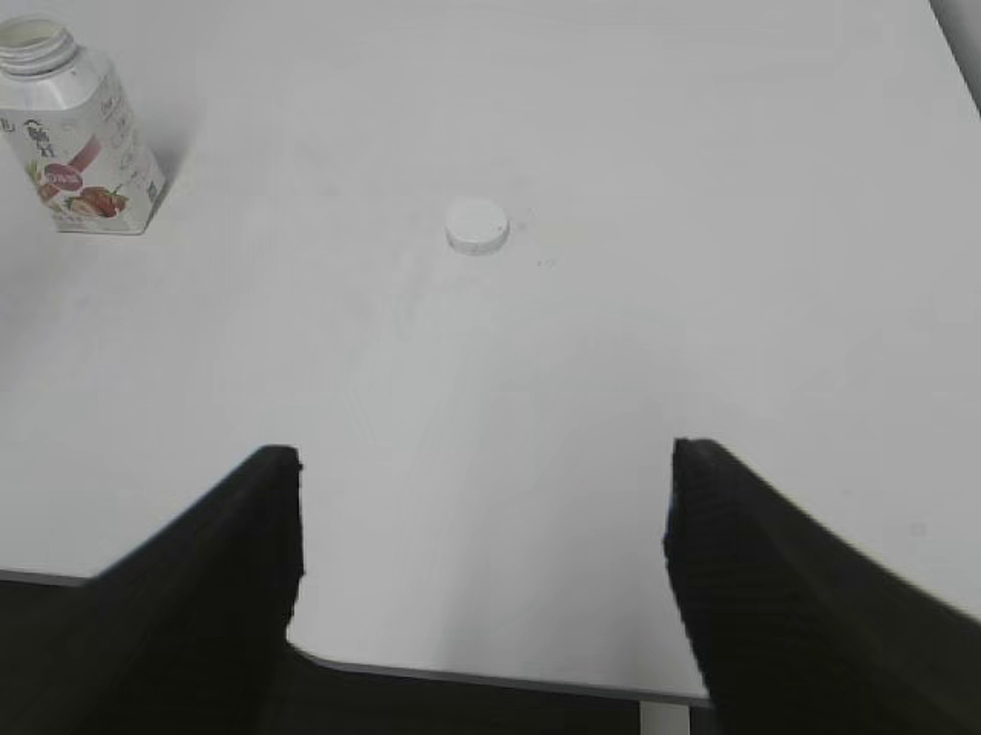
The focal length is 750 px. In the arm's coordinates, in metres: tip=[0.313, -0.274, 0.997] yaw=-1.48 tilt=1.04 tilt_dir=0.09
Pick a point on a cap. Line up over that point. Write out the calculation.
Cap: pixel (477, 228)
Where the gripper would land: (477, 724)
Offset right in the image ~ 0.002 m
Offset up in the image ~ 0.268 m
Image right, in the arm's axes = (cos(yaw), sin(yaw)) = (cos(-1.48), sin(-1.48)) = (0.091, -0.996)
Image up, in the arm's axes = (-sin(yaw), cos(yaw)) = (0.996, 0.091)
Move = offset right * image right + offset up * image up = 0.002 * (0.091, -0.996) + 0.268 * (0.996, 0.091) = (0.267, 0.022) m
New position = tip + move = (0.313, -0.274) + (0.267, 0.022) = (0.580, -0.252) m
Length of the move = sqrt(0.267**2 + 0.022**2) = 0.268 m
Lined up before the move (within 0.02 m)? 0.268 >= 0.02, so no
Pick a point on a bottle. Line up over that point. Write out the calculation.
Bottle: pixel (77, 129)
Where the gripper would land: (477, 724)
Offset right in the image ~ -0.211 m
Offset up in the image ~ 0.280 m
Image right, in the arm's axes = (cos(yaw), sin(yaw)) = (cos(-1.48), sin(-1.48)) = (0.091, -0.996)
Image up, in the arm's axes = (-sin(yaw), cos(yaw)) = (0.996, 0.091)
Move = offset right * image right + offset up * image up = -0.211 * (0.091, -0.996) + 0.280 * (0.996, 0.091) = (0.260, 0.236) m
New position = tip + move = (0.313, -0.274) + (0.260, 0.236) = (0.573, -0.038) m
Length of the move = sqrt(0.260**2 + 0.236**2) = 0.351 m
Lined up before the move (within 0.02 m)? 0.351 >= 0.02, so no
